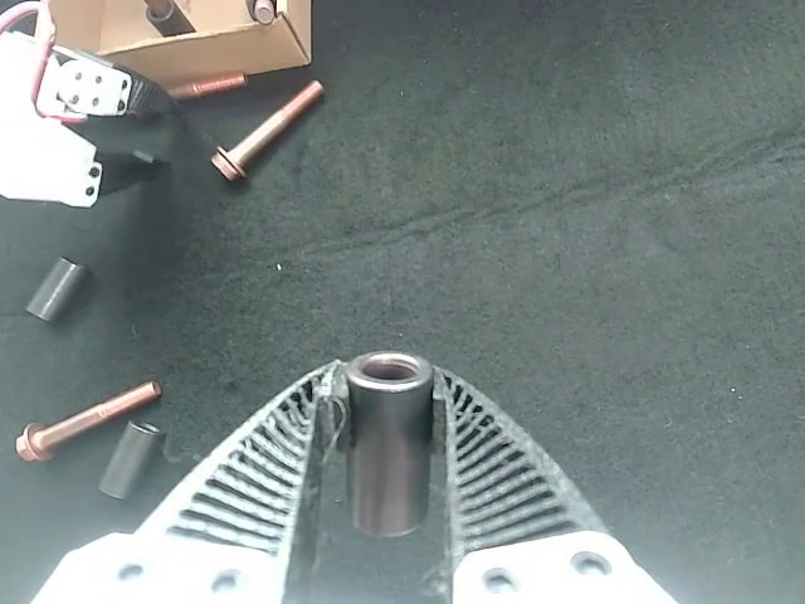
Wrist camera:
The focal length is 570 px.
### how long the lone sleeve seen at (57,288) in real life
1.4 inches

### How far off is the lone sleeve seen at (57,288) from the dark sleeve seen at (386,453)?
10.6 inches

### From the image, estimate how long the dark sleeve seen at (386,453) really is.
1.6 inches

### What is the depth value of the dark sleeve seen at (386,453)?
4.9 inches

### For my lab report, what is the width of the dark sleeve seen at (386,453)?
0.7 inches

